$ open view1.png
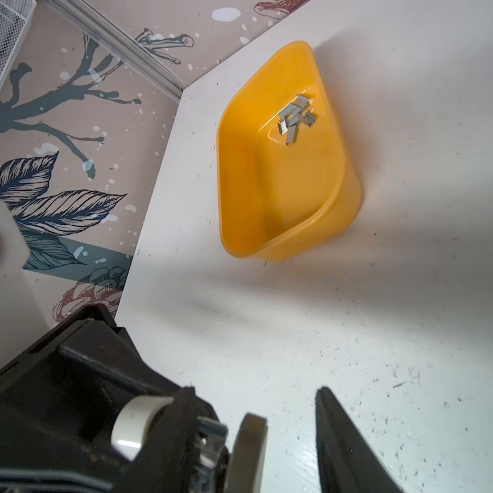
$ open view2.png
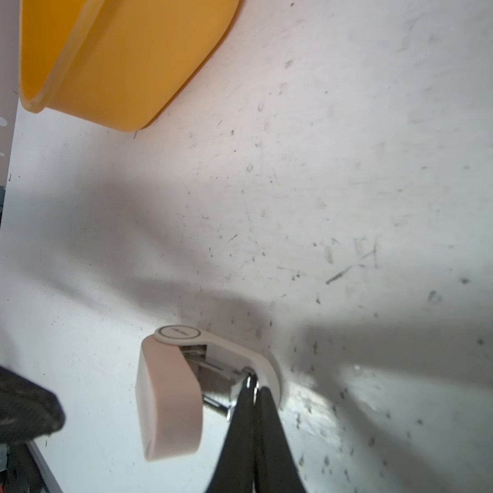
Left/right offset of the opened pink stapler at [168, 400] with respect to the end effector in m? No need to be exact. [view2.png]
left: 0.03 metres

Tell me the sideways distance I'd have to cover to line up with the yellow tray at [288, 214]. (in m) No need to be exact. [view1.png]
right: 0.05 metres

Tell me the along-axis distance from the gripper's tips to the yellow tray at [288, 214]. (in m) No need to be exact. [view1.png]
0.27 metres

